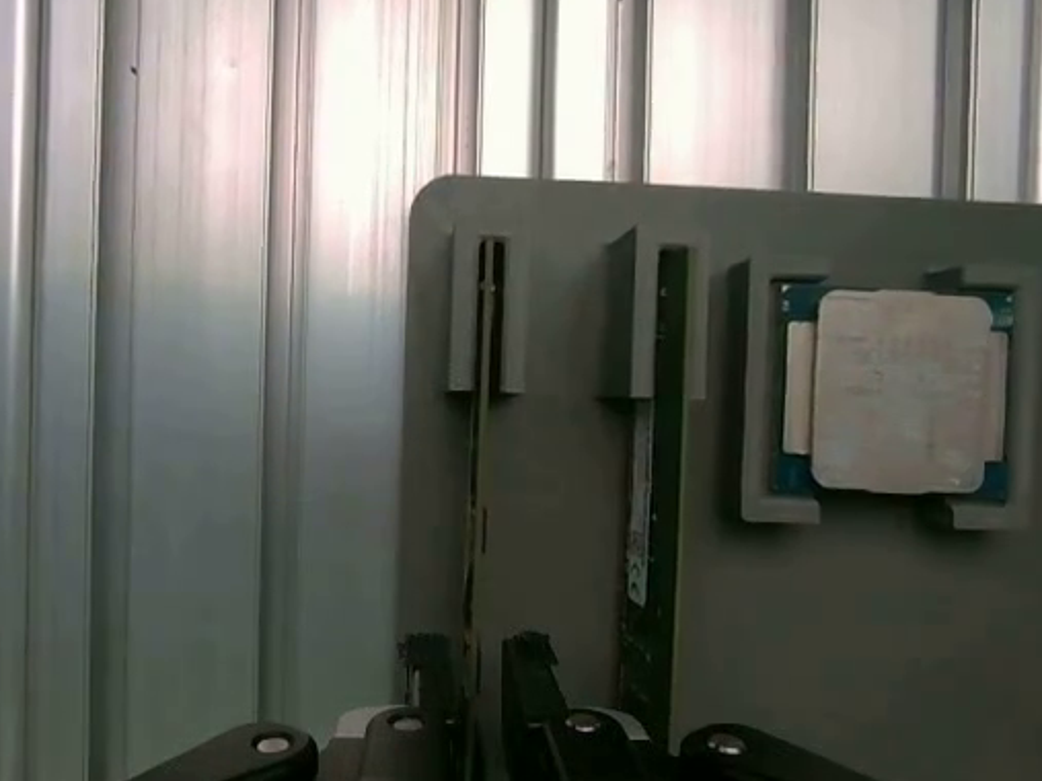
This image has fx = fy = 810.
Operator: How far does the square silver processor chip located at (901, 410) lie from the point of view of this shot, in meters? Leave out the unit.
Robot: 0.171
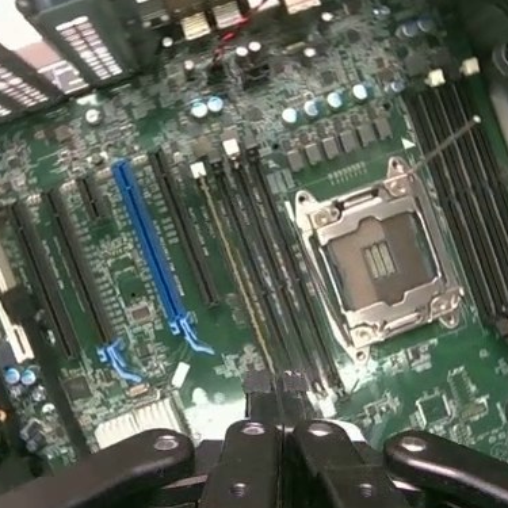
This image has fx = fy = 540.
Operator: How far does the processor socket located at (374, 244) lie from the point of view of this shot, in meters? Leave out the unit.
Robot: 0.300
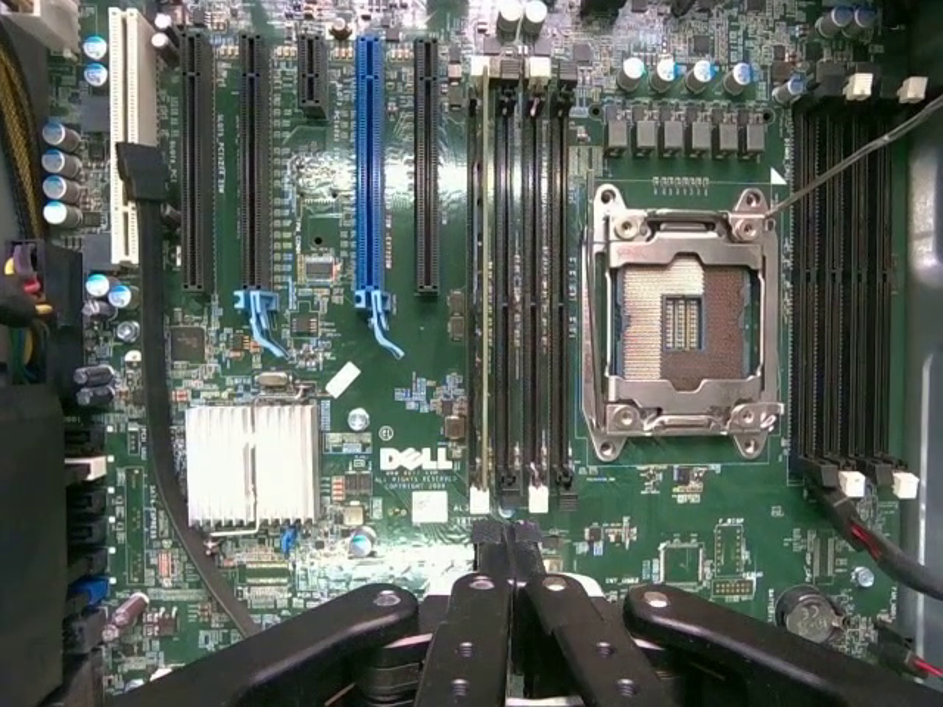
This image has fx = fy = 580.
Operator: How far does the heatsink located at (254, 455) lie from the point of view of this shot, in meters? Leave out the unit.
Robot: 0.204
